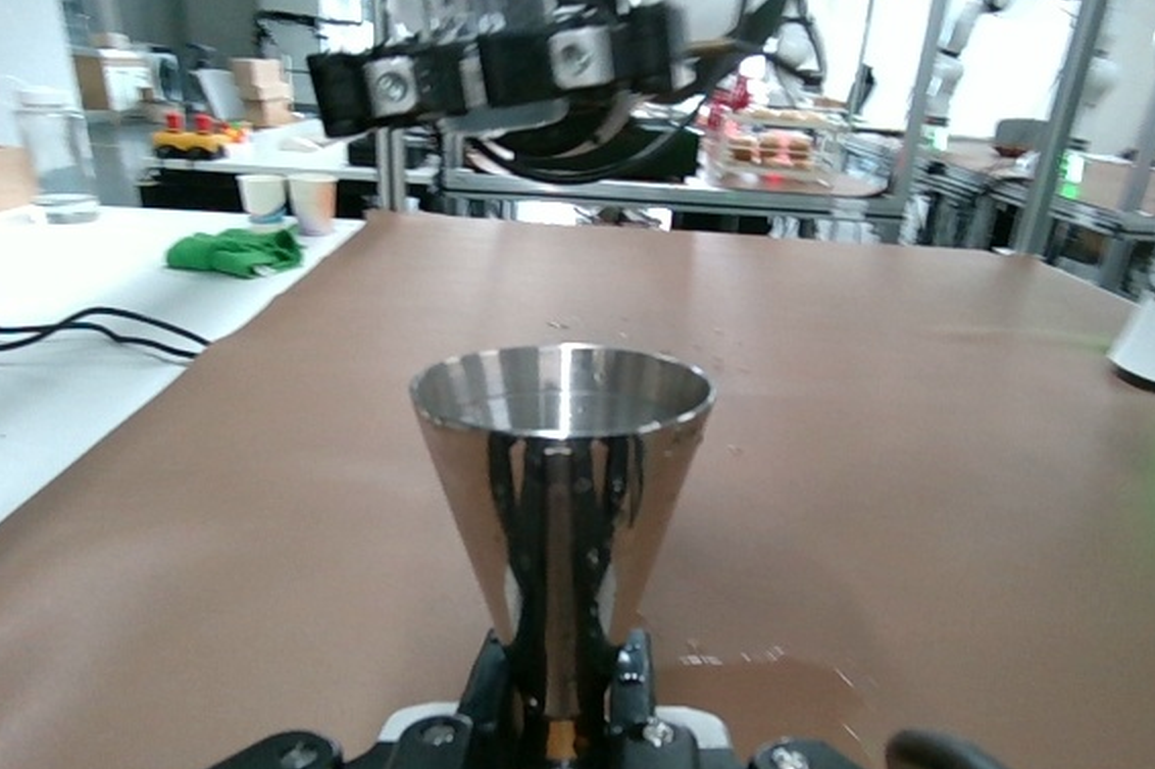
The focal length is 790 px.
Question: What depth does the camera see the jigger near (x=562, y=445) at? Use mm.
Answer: around 104 millimetres

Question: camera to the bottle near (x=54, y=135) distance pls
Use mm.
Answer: around 1232 millimetres

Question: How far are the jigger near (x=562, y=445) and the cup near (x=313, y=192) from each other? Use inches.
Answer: around 50.6 inches

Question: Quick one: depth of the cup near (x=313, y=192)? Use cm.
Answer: around 125.0 centimetres

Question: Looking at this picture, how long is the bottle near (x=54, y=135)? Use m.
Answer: around 0.201 metres

